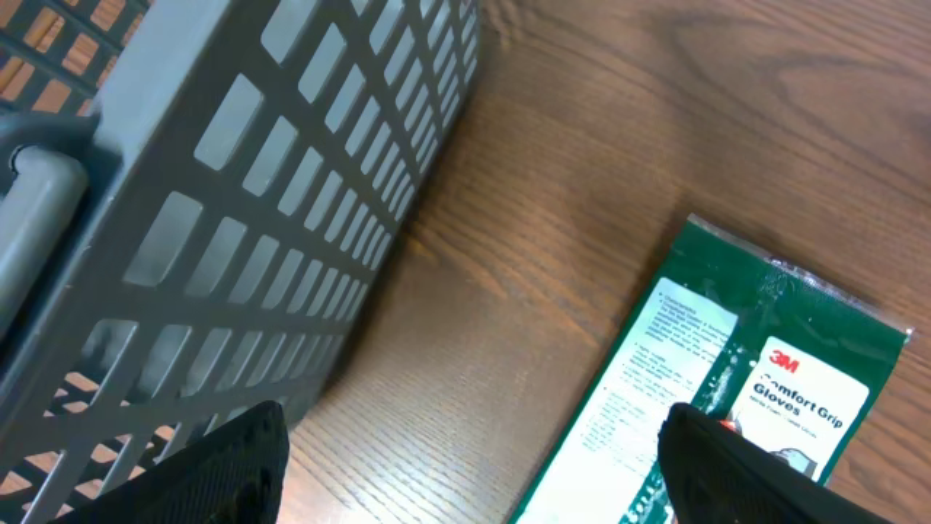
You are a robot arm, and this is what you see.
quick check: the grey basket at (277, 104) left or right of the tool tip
left
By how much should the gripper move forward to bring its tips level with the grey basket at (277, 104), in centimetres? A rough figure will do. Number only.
9
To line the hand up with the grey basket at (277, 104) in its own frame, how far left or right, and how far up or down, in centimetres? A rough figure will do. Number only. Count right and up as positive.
-6, 5
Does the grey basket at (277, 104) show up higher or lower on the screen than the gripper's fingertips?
higher
